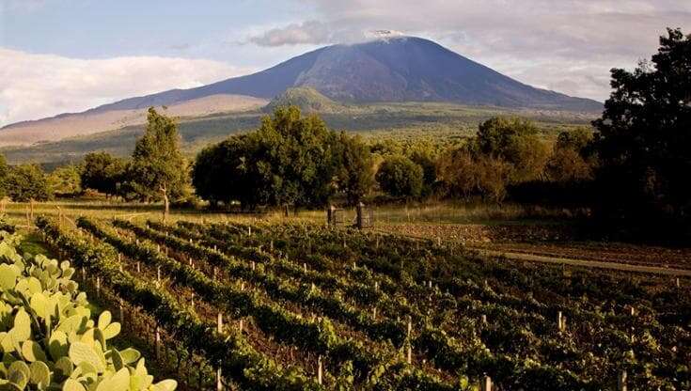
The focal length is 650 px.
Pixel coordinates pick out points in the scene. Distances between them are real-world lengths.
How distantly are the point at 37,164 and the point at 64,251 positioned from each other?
45870 millimetres

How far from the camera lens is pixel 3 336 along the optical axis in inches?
251

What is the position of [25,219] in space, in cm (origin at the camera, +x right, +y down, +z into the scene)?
(-2628, 197, 5312)

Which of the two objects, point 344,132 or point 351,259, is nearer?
point 351,259

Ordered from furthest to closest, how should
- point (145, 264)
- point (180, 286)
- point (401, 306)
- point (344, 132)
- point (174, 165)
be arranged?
point (344, 132), point (174, 165), point (145, 264), point (180, 286), point (401, 306)

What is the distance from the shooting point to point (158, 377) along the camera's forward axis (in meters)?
15.0

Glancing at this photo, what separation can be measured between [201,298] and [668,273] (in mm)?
19758

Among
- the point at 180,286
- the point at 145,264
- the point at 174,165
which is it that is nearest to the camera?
the point at 180,286

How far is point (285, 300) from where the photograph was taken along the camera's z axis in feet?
68.9

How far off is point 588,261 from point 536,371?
2028 centimetres

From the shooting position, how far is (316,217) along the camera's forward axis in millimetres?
50906

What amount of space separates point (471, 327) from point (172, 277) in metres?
12.3

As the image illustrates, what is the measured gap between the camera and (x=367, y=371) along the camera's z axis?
12.9 metres

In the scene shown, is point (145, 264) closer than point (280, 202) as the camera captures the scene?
Yes

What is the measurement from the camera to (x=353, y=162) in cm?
6456

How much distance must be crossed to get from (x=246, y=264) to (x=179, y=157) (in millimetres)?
28344

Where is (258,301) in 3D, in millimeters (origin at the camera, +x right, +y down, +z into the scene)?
(-2497, 3021, 18453)

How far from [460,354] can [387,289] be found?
926 cm

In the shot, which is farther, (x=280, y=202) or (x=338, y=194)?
(x=338, y=194)

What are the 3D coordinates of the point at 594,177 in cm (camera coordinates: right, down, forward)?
(1596, -117, 4138)

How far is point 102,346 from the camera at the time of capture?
6590 mm

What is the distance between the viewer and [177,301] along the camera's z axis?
1894cm

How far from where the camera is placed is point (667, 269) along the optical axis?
1142 inches
